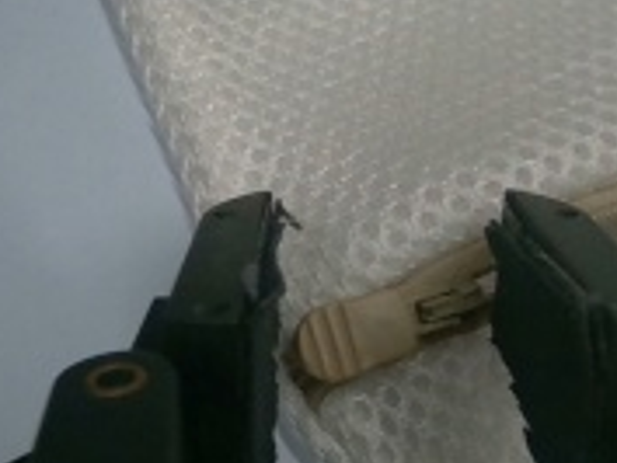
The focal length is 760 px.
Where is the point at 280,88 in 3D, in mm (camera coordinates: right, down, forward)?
(-5, -25, 131)

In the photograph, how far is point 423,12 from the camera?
0.137 m

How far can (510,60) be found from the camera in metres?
0.131

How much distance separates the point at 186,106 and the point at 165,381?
0.070 meters

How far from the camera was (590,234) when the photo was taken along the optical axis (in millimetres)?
83

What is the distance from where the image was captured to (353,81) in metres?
0.132

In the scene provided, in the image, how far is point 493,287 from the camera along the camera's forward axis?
3.83 inches

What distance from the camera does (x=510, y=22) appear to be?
0.444 ft

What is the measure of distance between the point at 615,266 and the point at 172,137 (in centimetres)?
7.8

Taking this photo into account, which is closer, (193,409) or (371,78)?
(193,409)

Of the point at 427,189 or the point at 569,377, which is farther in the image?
the point at 427,189

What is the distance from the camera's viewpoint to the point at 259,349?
7.9cm

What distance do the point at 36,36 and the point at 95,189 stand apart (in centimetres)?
3.3

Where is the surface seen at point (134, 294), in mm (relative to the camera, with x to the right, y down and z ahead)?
(-28, 10, 123)

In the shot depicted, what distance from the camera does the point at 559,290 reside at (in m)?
0.075

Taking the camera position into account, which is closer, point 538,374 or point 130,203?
point 538,374

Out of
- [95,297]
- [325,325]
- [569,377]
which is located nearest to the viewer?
[569,377]

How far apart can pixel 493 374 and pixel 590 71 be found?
0.200 ft

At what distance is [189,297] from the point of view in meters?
0.077

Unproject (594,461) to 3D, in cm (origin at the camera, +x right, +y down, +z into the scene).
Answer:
(2.6, 2.1, 6.9)

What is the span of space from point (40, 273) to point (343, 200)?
0.166ft

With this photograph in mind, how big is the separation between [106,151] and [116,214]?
1.2 centimetres

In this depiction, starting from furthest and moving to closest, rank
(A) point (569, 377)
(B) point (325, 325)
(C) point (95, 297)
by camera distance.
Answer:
1. (C) point (95, 297)
2. (B) point (325, 325)
3. (A) point (569, 377)
